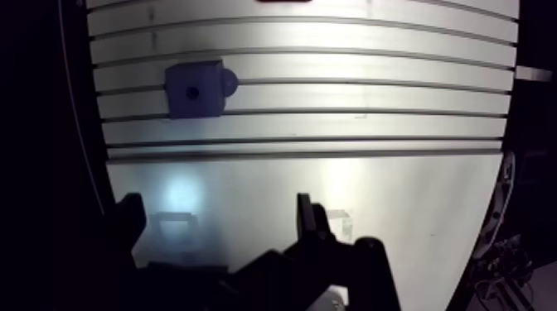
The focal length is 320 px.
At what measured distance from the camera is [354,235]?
24.11 inches

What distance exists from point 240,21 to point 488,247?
0.747 m

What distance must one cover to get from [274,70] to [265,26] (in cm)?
7.2

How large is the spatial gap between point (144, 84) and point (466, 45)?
0.568 metres

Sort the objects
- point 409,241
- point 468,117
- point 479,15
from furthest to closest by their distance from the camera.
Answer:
point 409,241
point 468,117
point 479,15

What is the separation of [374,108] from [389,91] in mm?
41

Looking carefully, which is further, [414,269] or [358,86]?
[414,269]

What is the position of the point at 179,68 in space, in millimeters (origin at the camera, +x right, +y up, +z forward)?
(-133, 134, 414)

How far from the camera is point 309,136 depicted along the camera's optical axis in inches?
21.17

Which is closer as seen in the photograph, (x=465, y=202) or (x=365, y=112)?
(x=365, y=112)

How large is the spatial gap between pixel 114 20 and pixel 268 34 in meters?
0.258

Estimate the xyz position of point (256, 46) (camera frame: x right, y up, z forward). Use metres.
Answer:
(-0.029, 0.183, 0.470)

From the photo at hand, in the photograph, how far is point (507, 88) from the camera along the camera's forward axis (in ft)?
1.635

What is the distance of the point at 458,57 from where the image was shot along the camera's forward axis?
47.7cm

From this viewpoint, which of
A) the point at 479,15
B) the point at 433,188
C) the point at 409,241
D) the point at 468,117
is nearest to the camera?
the point at 479,15

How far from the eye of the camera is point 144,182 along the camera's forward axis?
0.550m

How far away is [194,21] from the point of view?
17.83 inches

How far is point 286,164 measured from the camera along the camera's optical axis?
1.793 ft

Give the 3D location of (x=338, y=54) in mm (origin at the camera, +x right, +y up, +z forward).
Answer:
(101, 176, 479)

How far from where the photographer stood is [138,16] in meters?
0.438

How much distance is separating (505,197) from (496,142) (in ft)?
0.439

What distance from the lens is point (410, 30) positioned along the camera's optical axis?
1.507 ft

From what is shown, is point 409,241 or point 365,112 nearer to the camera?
point 365,112
